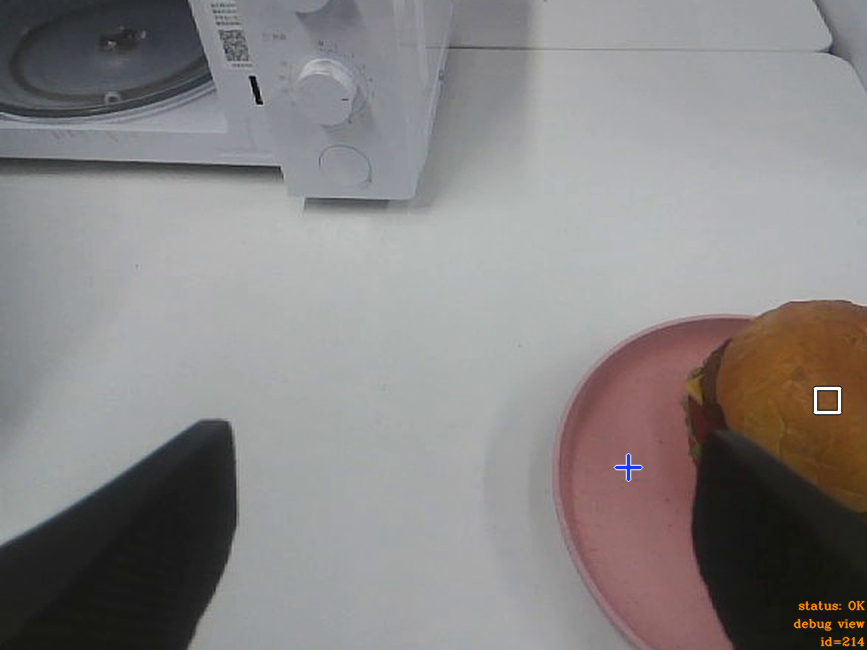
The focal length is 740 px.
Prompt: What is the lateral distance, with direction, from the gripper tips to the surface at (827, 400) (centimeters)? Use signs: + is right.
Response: 14.4

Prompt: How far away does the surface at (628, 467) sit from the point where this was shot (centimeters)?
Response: 37.4

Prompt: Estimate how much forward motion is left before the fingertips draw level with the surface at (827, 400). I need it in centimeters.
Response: 15.6

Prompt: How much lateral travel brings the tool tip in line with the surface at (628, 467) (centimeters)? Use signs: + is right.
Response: 8.3

